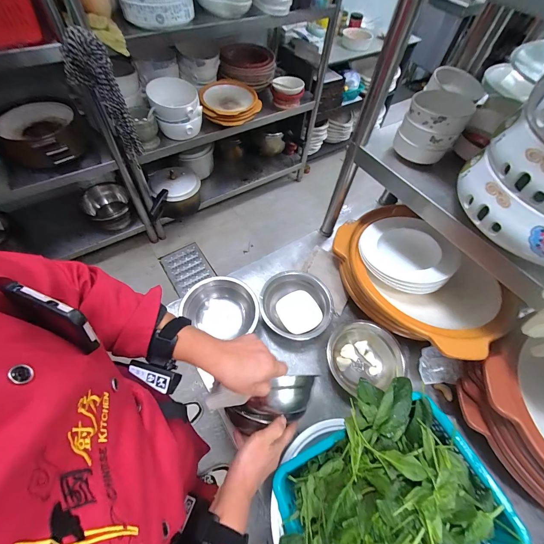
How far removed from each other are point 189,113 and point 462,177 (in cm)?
116.1

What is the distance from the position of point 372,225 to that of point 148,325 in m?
0.568

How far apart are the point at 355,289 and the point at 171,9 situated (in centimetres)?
106.6

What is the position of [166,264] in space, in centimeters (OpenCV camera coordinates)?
(-65.9, -5.1, 171.4)

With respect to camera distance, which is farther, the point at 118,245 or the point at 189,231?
the point at 189,231

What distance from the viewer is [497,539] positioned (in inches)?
14.83

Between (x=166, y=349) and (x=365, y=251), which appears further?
(x=365, y=251)

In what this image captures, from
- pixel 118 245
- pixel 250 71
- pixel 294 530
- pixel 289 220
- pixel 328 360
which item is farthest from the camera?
pixel 289 220

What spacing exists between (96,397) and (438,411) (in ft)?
1.534

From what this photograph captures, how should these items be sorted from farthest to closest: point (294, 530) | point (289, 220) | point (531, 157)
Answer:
point (289, 220), point (294, 530), point (531, 157)

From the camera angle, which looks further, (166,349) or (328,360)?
(328,360)

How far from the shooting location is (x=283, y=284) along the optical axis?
0.691 metres

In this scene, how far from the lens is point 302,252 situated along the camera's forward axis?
0.819 m

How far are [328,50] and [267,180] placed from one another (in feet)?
2.706

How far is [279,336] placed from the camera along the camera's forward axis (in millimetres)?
673

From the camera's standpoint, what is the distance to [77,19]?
0.846 m

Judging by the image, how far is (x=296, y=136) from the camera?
1.947 meters

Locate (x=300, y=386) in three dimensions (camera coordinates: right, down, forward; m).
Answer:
(0.045, 0.188, 0.454)

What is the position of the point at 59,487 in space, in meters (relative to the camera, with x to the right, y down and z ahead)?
(-0.139, 0.141, 0.179)

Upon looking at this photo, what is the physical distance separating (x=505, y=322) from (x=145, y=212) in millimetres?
1567

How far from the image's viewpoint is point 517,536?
1.194 feet

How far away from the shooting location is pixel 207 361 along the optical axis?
0.373 metres

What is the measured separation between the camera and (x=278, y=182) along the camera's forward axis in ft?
7.140
